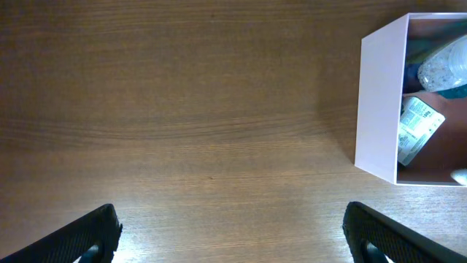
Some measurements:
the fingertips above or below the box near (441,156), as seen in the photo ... below
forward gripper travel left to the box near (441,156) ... 233 mm
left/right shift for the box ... 314 mm to the right
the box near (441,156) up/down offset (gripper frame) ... 118 mm down
